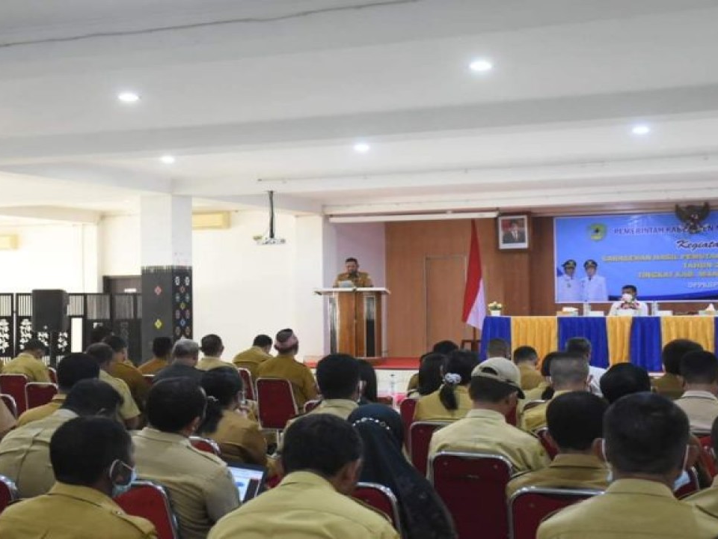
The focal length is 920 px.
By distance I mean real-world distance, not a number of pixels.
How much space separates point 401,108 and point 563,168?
13.4 feet

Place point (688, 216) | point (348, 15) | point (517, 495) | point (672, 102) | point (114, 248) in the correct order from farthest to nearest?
point (114, 248) → point (688, 216) → point (672, 102) → point (348, 15) → point (517, 495)

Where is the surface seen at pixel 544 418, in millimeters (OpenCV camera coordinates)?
(877, 707, 4363)

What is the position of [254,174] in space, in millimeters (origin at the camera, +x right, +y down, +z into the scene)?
(-1443, -1319, 12700)

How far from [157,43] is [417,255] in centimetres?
1202

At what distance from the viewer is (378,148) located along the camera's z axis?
10.7m

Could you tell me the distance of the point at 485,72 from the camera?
6969 mm

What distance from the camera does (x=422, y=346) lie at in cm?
1720

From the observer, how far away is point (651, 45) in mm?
6251

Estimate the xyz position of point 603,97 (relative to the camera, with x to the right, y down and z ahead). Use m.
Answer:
(2.10, -1.47, 7.90)

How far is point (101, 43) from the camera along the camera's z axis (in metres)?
5.70

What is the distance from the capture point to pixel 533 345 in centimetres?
1229

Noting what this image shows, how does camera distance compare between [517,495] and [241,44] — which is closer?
[517,495]

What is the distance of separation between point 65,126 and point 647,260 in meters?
9.92

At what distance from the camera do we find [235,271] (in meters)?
17.1

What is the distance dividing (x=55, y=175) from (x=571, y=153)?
6260 millimetres

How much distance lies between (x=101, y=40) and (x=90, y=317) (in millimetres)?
10901

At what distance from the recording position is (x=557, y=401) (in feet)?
9.89

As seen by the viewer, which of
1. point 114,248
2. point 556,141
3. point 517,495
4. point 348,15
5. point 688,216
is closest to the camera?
point 517,495

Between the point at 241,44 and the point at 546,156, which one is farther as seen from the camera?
the point at 546,156

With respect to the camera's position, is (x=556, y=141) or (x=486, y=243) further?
(x=486, y=243)

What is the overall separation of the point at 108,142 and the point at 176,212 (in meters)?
3.93

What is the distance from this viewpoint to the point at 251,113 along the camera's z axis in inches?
335
